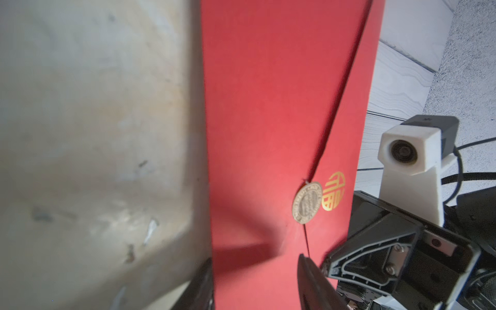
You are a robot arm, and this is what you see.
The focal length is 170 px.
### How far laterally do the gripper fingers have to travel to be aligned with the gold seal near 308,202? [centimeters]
Right by 3.2 centimeters

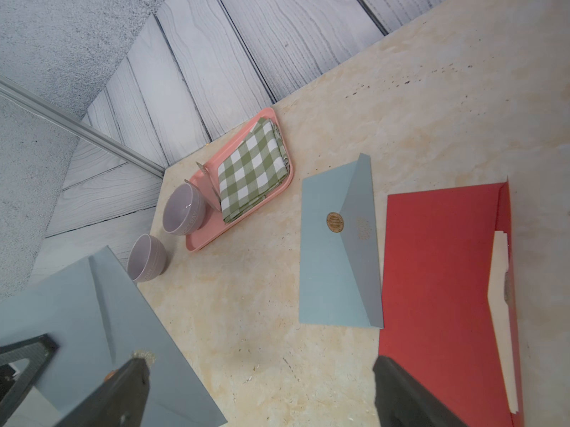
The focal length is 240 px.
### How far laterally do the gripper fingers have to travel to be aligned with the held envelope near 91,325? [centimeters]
Left by 14.1 centimeters

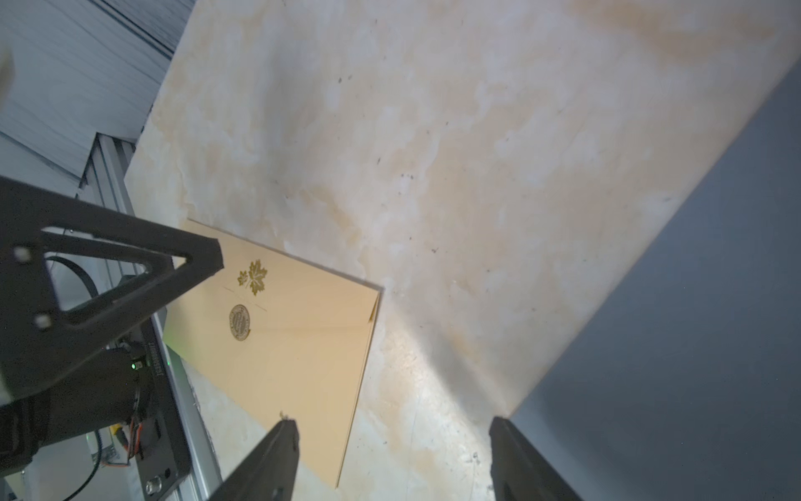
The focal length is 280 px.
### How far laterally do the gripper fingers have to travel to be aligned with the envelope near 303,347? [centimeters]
Left by 5.8 centimeters

